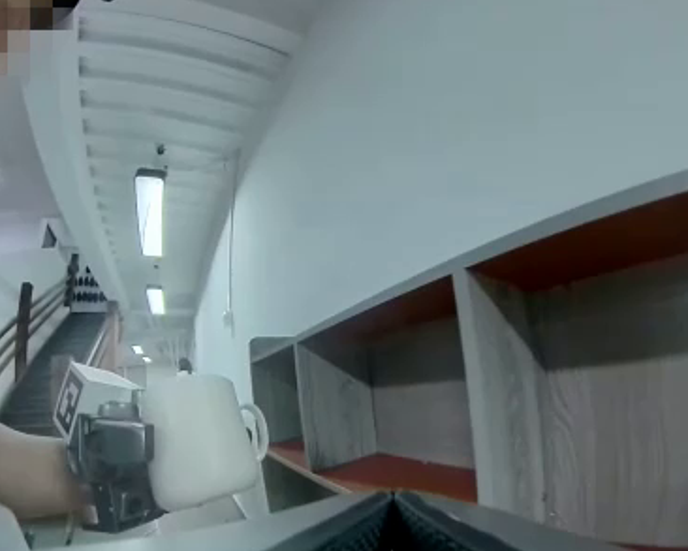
the point at (422, 456) range from camera: 34.8 cm
the point at (320, 439) vs the point at (232, 311) farther: the point at (232, 311)
the point at (561, 147) distance from viewpoint: 26.3 cm
the point at (581, 126) z-depth: 24.4 cm
shallower of the point at (529, 220) and the point at (211, 333): the point at (529, 220)
